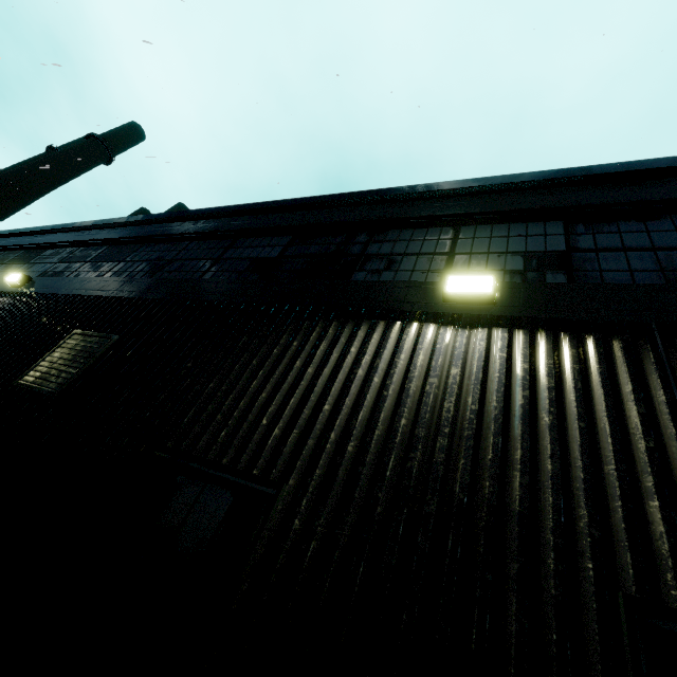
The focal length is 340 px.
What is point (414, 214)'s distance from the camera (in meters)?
4.90

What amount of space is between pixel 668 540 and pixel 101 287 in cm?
749

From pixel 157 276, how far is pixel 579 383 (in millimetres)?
6289

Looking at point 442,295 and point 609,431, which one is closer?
point 609,431

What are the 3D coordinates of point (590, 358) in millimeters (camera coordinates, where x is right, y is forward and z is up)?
(1914, 2568, -148)

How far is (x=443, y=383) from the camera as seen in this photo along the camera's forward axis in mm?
2744

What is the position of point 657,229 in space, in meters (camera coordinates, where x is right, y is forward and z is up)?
(3.39, 3.59, 1.16)

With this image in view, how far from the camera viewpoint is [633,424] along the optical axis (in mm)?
2162

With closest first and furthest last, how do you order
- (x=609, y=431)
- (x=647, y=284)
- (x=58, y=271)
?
(x=609, y=431)
(x=647, y=284)
(x=58, y=271)

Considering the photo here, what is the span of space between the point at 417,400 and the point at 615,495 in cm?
128

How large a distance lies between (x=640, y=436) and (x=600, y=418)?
214 millimetres

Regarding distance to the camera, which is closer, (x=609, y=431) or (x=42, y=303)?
(x=609, y=431)

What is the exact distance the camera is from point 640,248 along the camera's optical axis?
11.3ft

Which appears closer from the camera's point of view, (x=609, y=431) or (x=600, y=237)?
(x=609, y=431)

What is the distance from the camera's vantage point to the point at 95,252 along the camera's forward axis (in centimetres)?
788

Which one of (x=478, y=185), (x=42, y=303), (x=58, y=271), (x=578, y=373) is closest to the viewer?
(x=578, y=373)

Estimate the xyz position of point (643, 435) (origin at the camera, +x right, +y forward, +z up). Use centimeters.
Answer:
(190, 210, -60)

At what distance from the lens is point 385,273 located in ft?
14.1

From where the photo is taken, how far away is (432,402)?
265cm

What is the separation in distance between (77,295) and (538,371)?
23.2ft

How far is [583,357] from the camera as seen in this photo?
2.59 metres

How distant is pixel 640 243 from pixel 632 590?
3.35m

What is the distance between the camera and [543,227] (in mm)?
4121
